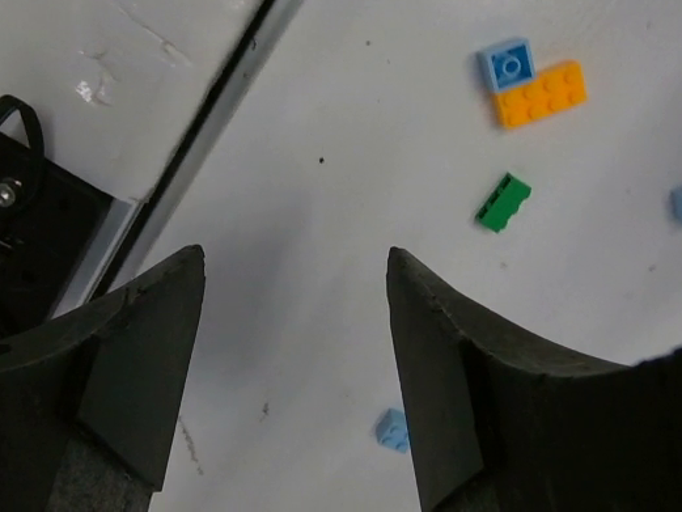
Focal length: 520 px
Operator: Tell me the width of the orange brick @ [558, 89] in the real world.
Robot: Roughly 1.5cm.
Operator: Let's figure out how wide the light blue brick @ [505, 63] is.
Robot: About 1.8cm.
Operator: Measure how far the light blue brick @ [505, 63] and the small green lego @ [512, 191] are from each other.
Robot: Somewhere around 5.3cm.
